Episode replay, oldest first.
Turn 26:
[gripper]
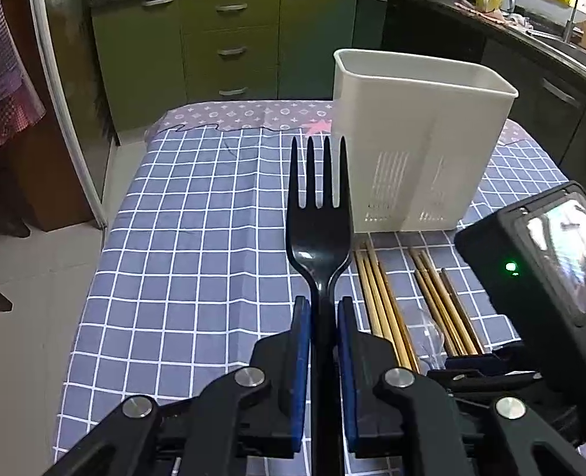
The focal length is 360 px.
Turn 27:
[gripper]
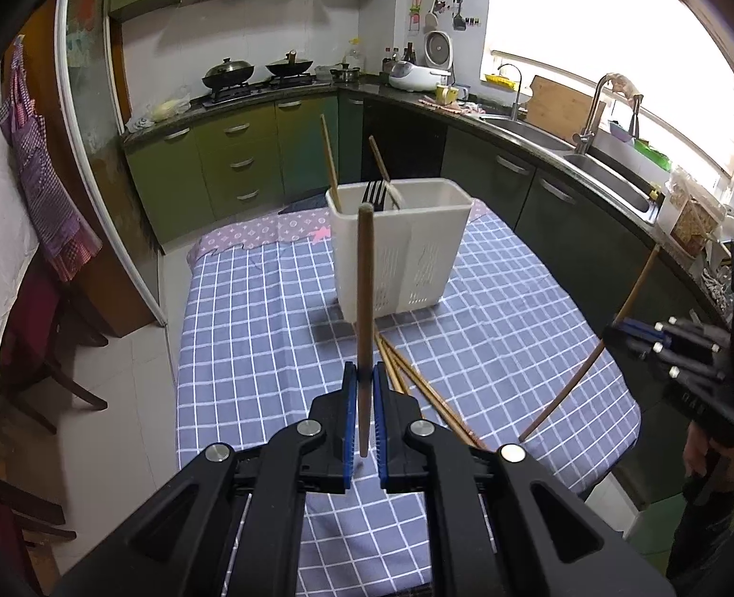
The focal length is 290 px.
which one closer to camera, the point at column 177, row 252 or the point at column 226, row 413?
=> That would be the point at column 226, row 413.
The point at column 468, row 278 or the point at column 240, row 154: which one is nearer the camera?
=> Going with the point at column 468, row 278.
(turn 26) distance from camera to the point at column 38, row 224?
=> The camera is 1285 millimetres from the point at column 38, row 224.
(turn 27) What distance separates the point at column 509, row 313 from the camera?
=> 388 millimetres, roughly.
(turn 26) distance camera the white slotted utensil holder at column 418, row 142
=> It's about 259 millimetres away.
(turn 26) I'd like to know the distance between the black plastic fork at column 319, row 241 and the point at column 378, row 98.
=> The distance is about 141 millimetres.
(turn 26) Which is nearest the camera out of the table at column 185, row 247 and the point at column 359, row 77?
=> That's the point at column 359, row 77.
